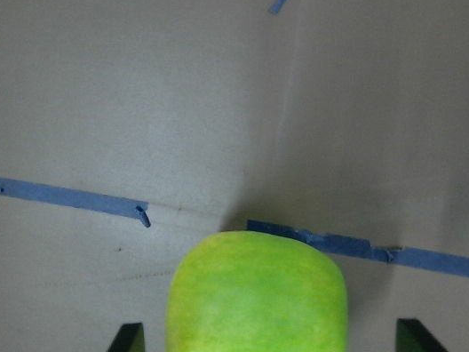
For the TCP to reach the apple seen at 258,309, what translation is needed in the TCP frame? Use mm.
Left: 5 mm, up: 16 mm, back: 19 mm.

